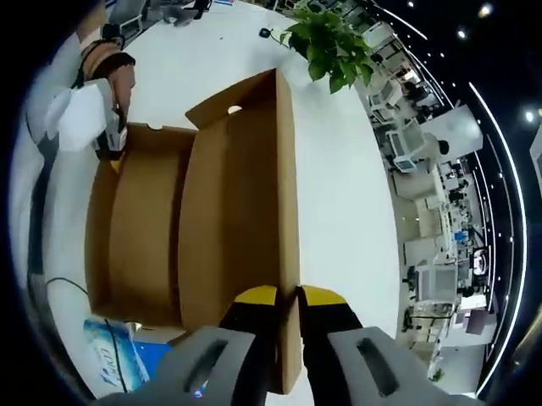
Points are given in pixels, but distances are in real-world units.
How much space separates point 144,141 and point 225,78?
1.063 ft

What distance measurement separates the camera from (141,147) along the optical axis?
0.762ft

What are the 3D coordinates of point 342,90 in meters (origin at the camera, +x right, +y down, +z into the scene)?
(0.320, -0.623, 0.773)

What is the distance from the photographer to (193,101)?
0.338 meters

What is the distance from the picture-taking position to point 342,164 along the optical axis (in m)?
0.566

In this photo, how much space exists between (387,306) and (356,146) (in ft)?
2.225

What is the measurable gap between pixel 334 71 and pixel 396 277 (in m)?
0.840

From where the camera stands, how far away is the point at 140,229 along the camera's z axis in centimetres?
23.1

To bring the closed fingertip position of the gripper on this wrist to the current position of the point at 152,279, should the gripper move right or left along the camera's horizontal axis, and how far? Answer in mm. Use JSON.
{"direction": "left", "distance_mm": 229}

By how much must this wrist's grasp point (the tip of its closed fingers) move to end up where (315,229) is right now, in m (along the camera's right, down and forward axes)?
(0.070, 0.004, 0.309)

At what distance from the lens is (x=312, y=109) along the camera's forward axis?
56.3 cm

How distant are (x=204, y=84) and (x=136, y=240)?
41.2 centimetres

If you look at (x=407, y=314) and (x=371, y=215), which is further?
(x=407, y=314)

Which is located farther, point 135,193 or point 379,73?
point 379,73

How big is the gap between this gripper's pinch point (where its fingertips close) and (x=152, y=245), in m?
0.258

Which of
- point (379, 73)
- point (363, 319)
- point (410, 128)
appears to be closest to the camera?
point (363, 319)

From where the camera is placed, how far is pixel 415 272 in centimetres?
151.9

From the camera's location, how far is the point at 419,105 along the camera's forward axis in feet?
10.885

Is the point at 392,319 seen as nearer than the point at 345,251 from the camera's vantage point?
No

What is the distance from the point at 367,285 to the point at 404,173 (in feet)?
8.681

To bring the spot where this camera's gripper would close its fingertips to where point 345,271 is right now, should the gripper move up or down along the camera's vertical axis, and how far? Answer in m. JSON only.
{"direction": "down", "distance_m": 0.131}

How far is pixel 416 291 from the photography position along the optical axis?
1.449 m

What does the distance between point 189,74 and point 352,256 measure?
711 mm

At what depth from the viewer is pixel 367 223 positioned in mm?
567

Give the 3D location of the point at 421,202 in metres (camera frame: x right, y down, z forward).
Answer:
(3.195, -0.077, 3.217)

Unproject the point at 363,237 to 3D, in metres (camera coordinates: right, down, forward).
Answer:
(0.266, 0.103, 0.540)

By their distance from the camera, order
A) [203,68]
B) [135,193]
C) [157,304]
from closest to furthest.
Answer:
[157,304] < [135,193] < [203,68]
